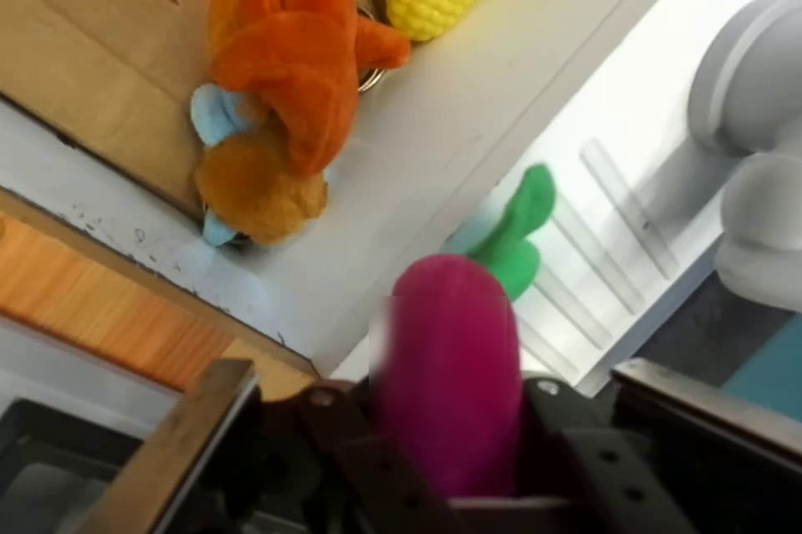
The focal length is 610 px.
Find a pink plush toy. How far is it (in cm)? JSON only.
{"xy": [452, 359], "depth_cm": 12.4}
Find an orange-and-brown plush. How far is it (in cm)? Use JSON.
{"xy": [306, 75], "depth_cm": 17.5}
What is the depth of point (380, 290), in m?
0.19
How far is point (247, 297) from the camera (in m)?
0.20
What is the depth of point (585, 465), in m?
0.10
